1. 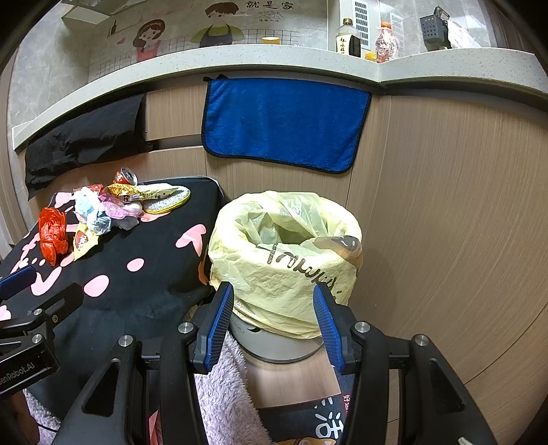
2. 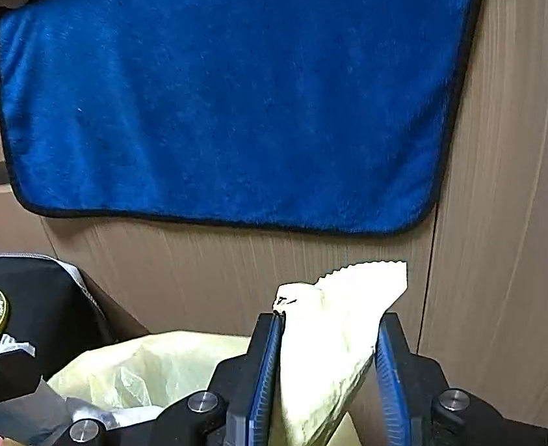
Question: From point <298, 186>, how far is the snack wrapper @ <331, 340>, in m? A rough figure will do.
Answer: 0.19 m

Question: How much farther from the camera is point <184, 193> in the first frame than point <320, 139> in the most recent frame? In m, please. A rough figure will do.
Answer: 0.13 m

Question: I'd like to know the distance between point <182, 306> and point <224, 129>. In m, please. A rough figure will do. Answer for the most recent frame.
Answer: 0.18 m

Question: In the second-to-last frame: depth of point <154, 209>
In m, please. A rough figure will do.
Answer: 0.36 m

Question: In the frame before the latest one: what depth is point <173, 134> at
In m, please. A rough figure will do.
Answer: 0.43 m

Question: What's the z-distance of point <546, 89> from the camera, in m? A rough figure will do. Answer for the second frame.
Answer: 0.19 m

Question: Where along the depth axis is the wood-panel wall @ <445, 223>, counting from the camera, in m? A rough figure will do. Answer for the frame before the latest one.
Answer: 0.25 m

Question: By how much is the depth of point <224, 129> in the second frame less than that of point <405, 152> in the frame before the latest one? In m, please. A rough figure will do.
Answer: 0.06 m

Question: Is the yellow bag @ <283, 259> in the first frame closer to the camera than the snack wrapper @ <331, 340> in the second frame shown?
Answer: No

